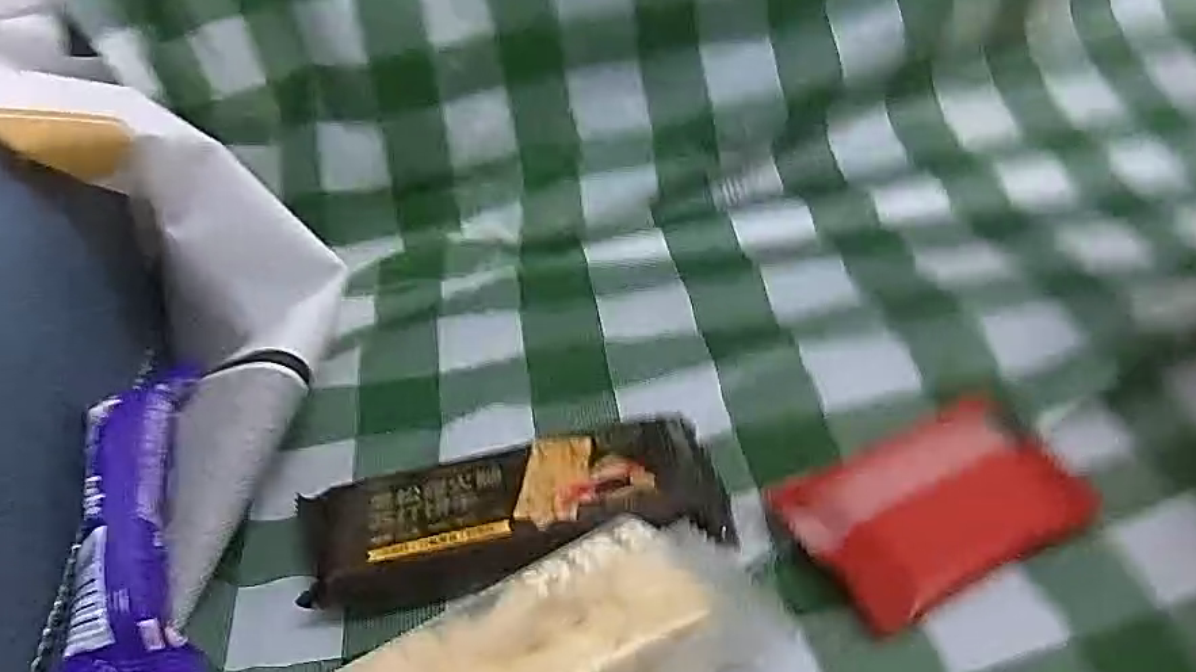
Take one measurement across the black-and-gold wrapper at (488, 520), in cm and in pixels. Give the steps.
Physical size ~ 11.5 cm
Edge pixels: (306, 561), (716, 471)
Apparent size = sqrt((716 - 306)**2 + (561 - 471)**2) = 420 px
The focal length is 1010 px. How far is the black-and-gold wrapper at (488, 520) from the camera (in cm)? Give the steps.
Depth = focal length * physical size / apparent size = 1010 * 11.5 / 420 = 27.7 cm
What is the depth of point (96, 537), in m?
0.242
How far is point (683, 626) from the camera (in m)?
0.208
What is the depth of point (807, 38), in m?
0.405
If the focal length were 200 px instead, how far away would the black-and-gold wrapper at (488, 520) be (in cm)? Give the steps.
Depth = focal length * physical size / apparent size = 200 * 11.5 / 420 = 5.5 cm
